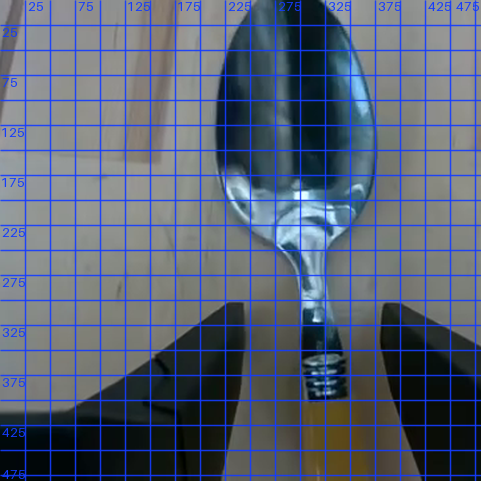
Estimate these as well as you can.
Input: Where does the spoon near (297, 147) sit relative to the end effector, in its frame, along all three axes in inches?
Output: left: 0.2 inches; up: 1.6 inches; forward: 0.4 inches
